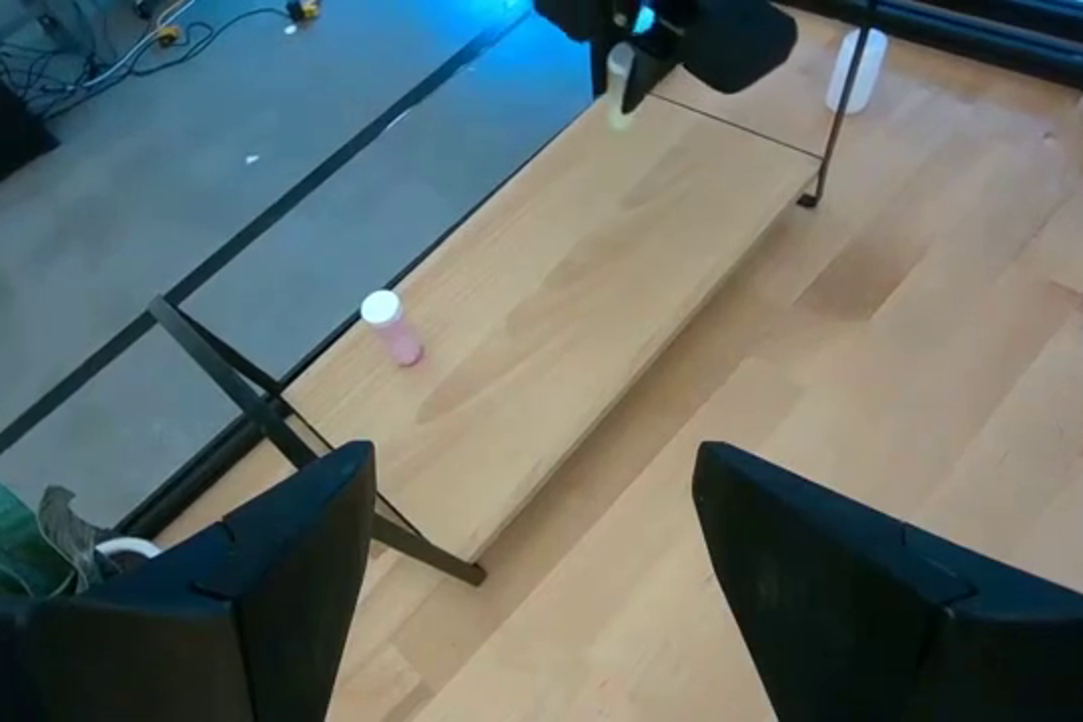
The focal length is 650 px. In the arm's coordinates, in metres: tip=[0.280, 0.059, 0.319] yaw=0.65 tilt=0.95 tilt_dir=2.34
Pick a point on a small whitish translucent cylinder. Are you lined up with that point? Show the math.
Small whitish translucent cylinder: pixel (380, 309)
Spot straight below the gripper: (581, 710)
Error right in the picture ≈ -0.111 m
Error up in the picture ≈ 0.230 m
Picture right, in the arm's axes = (cos(yaw), sin(yaw)) = (cos(0.65), sin(0.65)) = (0.796, 0.605)
Picture up, in the arm's axes = (-sin(yaw), cos(yaw)) = (-0.605, 0.796)
Move = error right × picture right + error up × picture up = -0.111 × (0.796, 0.605) + 0.230 × (-0.605, 0.796) = (-0.228, 0.116) m
Goal = tip + move = (0.280, 0.059) + (-0.228, 0.116) = (0.052, 0.175) m
Distance to move = √((-0.228)² + 0.116²) = 0.256 m
Lined up (within 0.02 m)? 0.256 ≥ 0.02, so no
